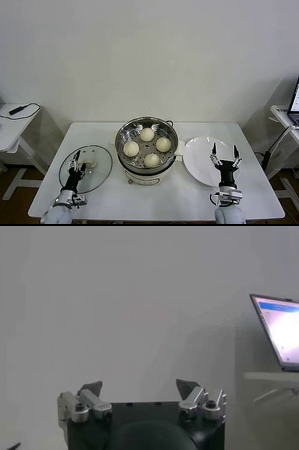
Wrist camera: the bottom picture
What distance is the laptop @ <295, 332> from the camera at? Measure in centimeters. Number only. 59.5
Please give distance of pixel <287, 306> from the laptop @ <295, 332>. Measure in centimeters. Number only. 9.7
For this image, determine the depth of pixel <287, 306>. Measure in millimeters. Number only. 646
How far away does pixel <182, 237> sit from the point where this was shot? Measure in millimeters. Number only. 613
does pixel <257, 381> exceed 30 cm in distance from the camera yes
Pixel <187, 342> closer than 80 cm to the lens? yes
